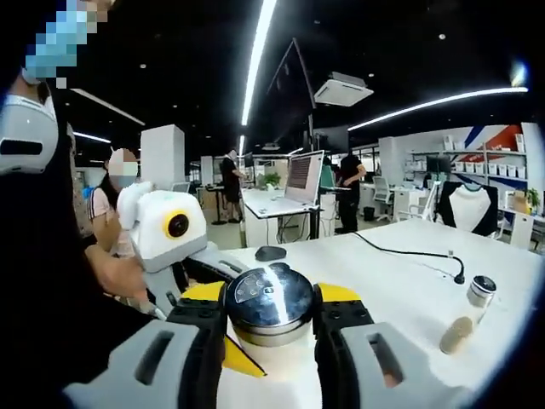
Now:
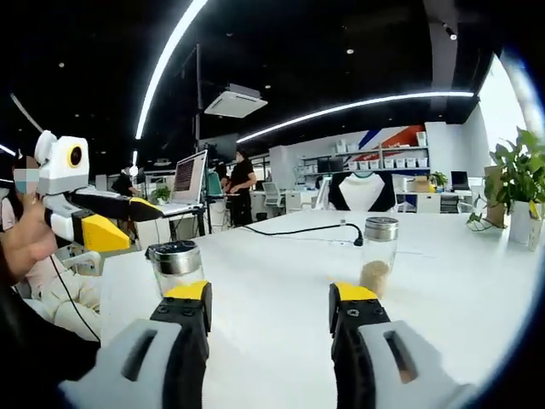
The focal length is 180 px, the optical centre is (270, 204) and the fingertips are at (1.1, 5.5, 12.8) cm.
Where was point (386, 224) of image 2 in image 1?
[486, 293]
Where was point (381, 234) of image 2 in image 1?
[480, 302]
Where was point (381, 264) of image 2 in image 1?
[468, 323]
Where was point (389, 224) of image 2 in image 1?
[488, 293]
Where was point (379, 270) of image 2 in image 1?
[464, 331]
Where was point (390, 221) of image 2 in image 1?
[490, 288]
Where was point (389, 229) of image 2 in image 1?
[487, 298]
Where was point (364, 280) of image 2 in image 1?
[450, 337]
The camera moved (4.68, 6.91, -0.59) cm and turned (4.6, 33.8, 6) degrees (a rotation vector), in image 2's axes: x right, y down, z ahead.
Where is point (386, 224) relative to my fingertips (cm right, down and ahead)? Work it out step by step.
Match in image 1: (486, 293)
Lens distortion: too large to triangulate
Depth by eye: about 20.7 cm
Right of the camera: about 15.9 cm
Down from the camera: about 2.8 cm
From the fingertips = (right, down, depth) - fingertips = (15.9, 2.8, 20.7) - (1.1, 5.5, 12.8) = (14.8, -2.7, 7.9) cm
Between the fingers? no
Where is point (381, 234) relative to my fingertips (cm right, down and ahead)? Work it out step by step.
Match in image 1: (480, 302)
Lens distortion: too large to triangulate
Depth by eye: about 21.0 cm
Right of the camera: about 15.4 cm
Down from the camera: about 4.2 cm
From the fingertips = (right, down, depth) - fingertips = (15.4, 4.2, 21.0) - (1.1, 5.5, 12.8) = (14.3, -1.3, 8.2) cm
Between the fingers? no
